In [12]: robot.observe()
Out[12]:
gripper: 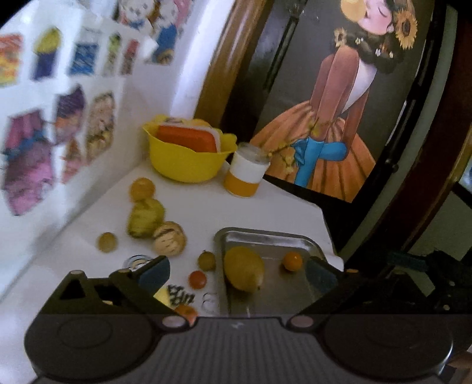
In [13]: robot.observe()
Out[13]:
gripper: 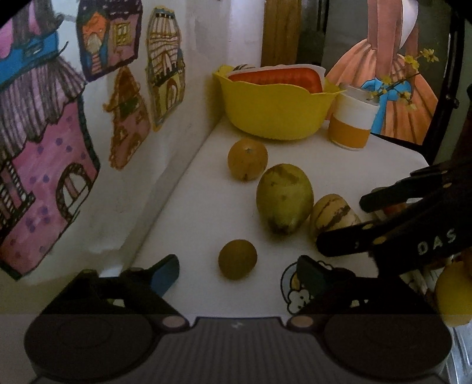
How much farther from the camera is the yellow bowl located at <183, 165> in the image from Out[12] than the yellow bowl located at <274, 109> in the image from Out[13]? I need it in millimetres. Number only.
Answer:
143
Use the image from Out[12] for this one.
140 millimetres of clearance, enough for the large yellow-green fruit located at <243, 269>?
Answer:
yes
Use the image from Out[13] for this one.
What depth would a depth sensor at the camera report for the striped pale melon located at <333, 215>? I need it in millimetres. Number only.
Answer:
157
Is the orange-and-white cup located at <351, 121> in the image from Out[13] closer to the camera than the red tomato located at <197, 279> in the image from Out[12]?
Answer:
no
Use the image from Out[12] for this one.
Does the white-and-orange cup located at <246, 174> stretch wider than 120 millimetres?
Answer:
no
